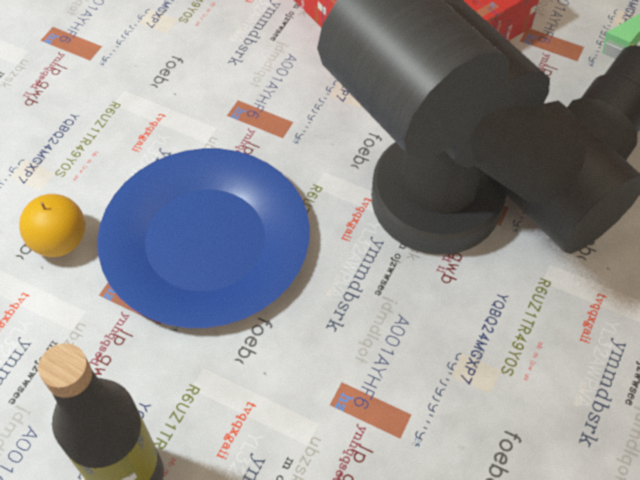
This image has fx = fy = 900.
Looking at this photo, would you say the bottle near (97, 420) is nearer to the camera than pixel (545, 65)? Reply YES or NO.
YES
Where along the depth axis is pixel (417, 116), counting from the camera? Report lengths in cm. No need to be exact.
Somewhere near 64 cm.
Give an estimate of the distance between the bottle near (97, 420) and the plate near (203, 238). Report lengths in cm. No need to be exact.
Estimated: 30 cm.
